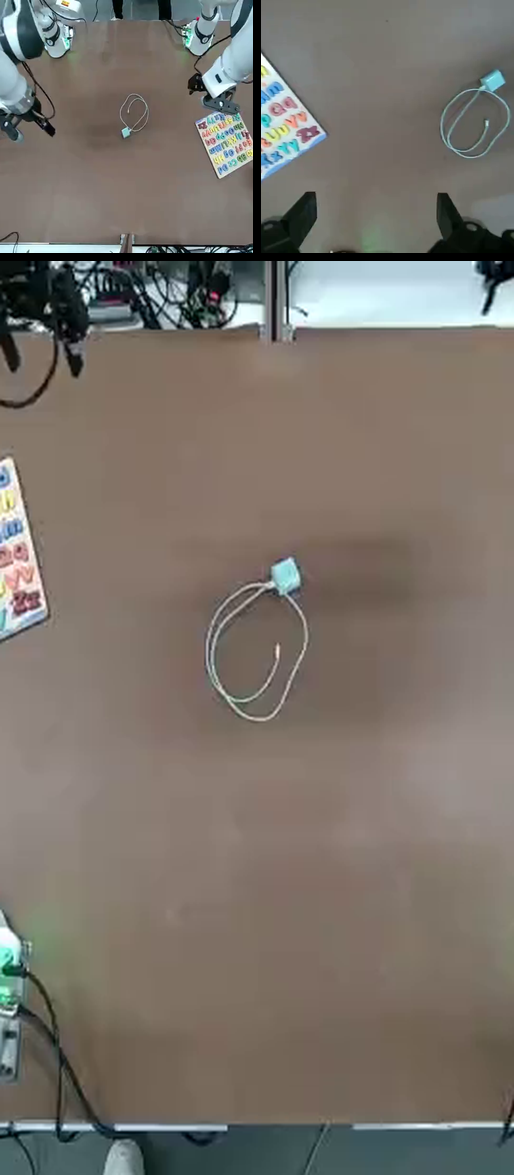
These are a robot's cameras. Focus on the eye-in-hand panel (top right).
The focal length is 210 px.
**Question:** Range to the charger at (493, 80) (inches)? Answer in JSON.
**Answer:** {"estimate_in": 20.3}

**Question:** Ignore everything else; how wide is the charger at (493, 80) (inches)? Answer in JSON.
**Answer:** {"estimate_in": 7.8}

